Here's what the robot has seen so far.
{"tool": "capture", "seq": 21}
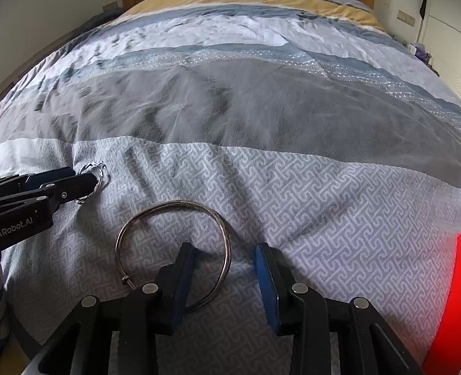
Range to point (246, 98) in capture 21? The camera is 17.3 cm from point (246, 98) in capture 21.
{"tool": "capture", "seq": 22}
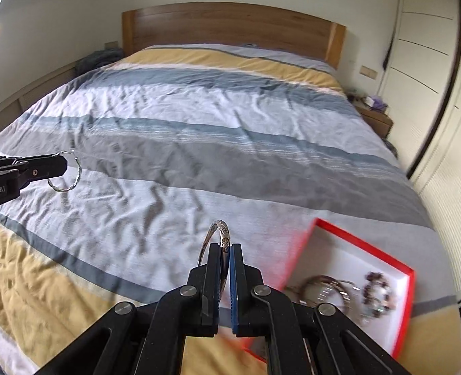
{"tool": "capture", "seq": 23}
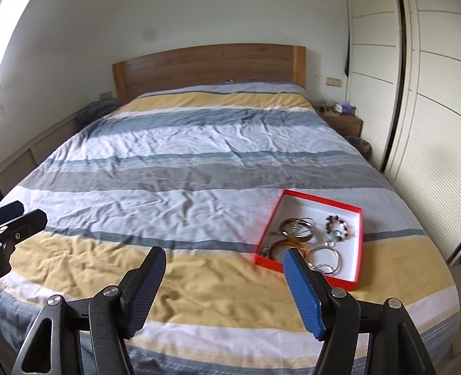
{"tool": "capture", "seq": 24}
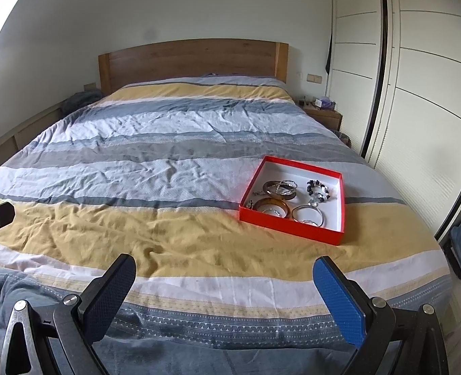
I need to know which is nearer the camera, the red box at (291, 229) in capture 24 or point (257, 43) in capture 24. The red box at (291, 229) in capture 24 is the nearer one.
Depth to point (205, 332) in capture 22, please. Close to 6.2 cm.
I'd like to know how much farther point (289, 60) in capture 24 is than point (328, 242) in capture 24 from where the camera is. Depth difference is 139.2 cm.
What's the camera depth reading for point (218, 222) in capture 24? 39.4 cm, roughly.
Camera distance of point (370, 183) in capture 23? Depth: 57.6 cm.
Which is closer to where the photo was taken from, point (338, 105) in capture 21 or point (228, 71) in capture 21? Should be point (338, 105) in capture 21.
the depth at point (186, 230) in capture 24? 37.0 cm from the camera.
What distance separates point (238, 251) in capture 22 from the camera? Point (238, 251) in capture 22 sits about 11.2 cm away.
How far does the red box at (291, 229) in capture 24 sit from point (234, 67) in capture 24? ~180.8 cm
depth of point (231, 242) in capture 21 The camera is 10.4 cm from point (231, 242) in capture 21.
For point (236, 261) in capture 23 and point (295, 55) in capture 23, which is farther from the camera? Point (295, 55) in capture 23 lies farther out.
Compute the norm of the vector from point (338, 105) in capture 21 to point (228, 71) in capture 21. About 12.3 cm apart.
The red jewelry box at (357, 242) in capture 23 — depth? Somewhere near 38.9 cm.
